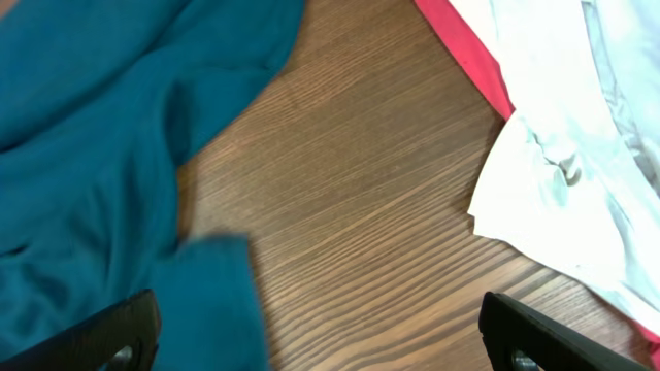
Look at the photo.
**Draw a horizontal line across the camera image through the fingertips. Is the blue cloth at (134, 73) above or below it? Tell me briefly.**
The blue cloth at (134, 73) appears above the fingertips in the camera image.

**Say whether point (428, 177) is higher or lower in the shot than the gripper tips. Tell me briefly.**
Point (428, 177) is higher in the shot.

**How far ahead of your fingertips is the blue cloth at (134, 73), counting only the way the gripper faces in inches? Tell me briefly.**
11.7 in ahead.

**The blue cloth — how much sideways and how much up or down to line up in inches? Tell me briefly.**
Approximately 8.1 in to the left and 1.3 in up.

